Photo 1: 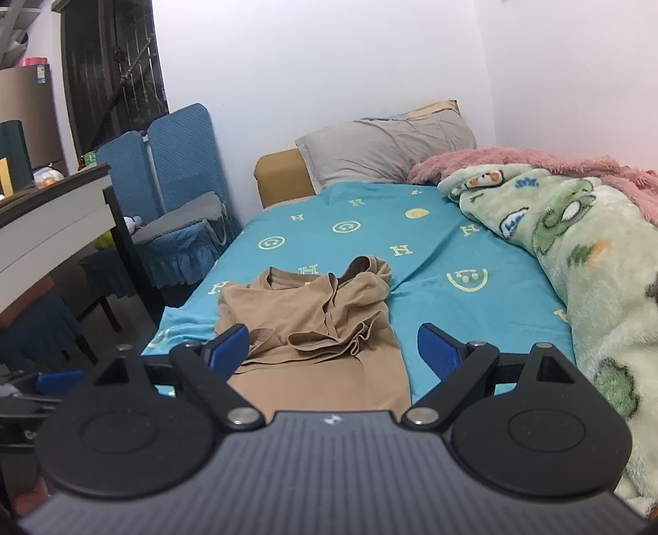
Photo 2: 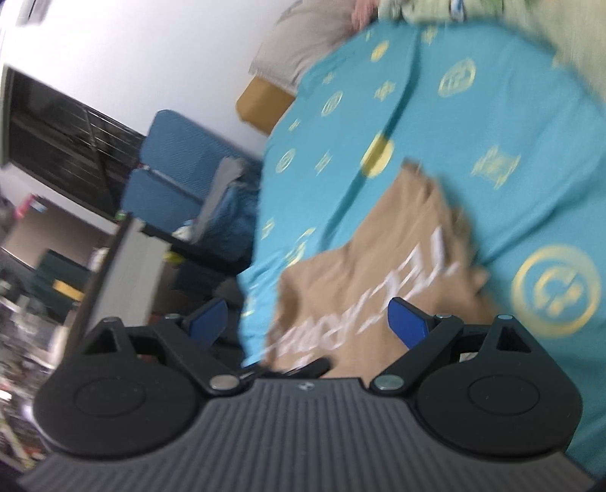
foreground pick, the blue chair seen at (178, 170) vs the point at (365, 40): point at (365, 40)
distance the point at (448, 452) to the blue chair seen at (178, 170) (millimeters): 1617
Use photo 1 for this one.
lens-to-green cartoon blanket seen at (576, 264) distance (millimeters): 311
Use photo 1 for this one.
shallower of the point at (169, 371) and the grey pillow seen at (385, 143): point at (169, 371)
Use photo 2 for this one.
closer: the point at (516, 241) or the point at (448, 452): point at (448, 452)
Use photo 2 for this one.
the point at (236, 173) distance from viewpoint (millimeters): 1117
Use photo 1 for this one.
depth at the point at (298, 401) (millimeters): 314
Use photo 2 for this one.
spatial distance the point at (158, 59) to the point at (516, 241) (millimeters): 1456
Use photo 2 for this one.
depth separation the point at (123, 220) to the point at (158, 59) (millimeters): 197
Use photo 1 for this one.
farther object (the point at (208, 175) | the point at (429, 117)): point at (208, 175)
